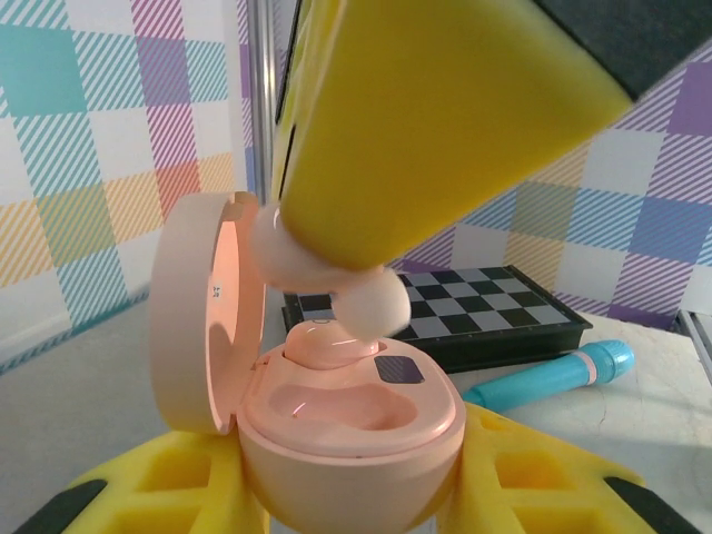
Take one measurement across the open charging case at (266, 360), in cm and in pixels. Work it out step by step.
Actual size ≈ 5.7 cm
Endpoints: (155, 258), (431, 513)
Size in pixels = √((431 − 155)² + (513 − 258)²) = 376 px
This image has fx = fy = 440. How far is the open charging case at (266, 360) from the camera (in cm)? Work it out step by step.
Distance from the camera = focal length × actual size / size in pixels = 440 × 5.7 / 376 = 6.7 cm
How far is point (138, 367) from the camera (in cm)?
48.8
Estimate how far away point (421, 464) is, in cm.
6.3
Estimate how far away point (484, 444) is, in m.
0.07
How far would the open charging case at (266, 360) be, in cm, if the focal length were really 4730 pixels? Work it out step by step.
Distance from the camera = focal length × actual size / size in pixels = 4730 × 5.7 / 376 = 71.7 cm
